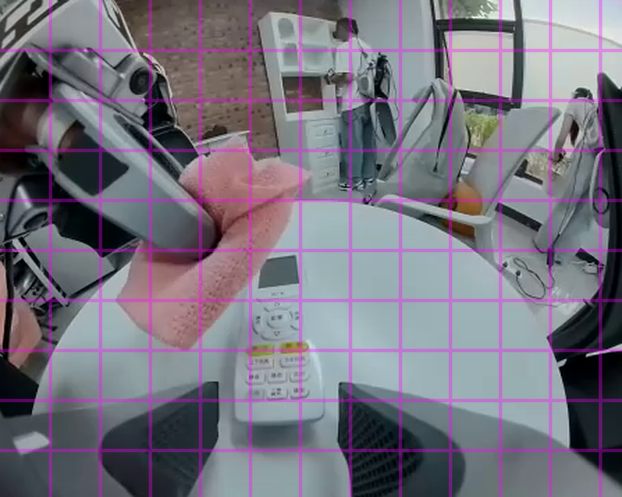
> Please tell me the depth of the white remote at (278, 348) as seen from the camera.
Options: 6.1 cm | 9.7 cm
9.7 cm
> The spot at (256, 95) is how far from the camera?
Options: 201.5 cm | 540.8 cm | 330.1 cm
201.5 cm
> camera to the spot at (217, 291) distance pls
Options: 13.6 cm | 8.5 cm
8.5 cm
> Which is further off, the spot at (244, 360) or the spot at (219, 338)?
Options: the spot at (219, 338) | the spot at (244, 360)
the spot at (219, 338)
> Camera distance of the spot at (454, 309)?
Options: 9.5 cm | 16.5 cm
16.5 cm
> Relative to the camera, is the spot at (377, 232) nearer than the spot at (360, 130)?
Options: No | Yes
Yes
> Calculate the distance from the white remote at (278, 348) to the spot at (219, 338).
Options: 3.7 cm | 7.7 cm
7.7 cm
